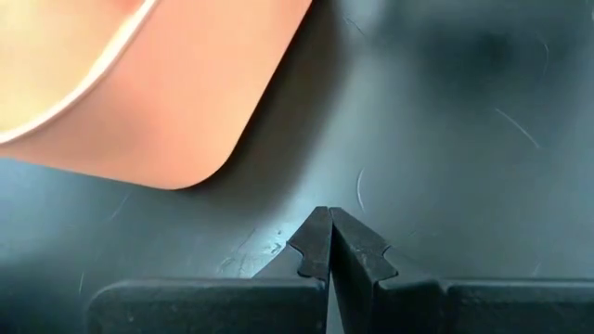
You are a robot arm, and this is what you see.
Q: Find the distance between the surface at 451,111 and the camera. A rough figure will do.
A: 19 cm
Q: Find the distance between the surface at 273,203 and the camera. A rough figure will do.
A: 19 cm
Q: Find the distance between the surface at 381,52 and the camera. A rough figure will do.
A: 21 cm
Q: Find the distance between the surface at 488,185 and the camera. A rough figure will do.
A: 17 cm
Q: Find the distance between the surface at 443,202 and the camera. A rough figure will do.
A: 17 cm
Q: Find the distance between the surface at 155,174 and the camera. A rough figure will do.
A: 16 cm
